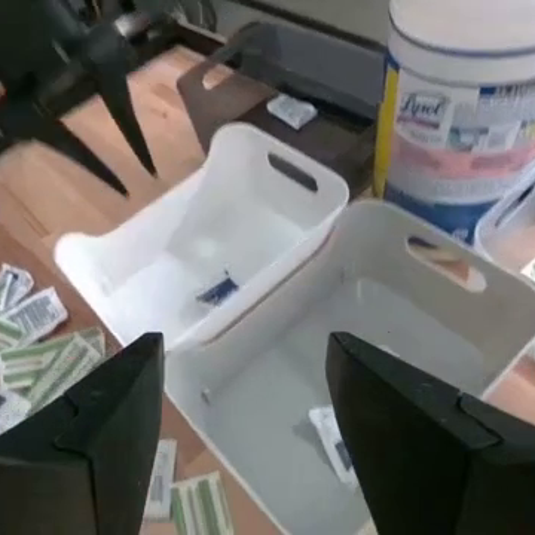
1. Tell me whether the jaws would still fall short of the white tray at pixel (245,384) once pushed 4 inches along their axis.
Yes
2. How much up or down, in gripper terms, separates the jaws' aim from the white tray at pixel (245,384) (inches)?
down: 5.8
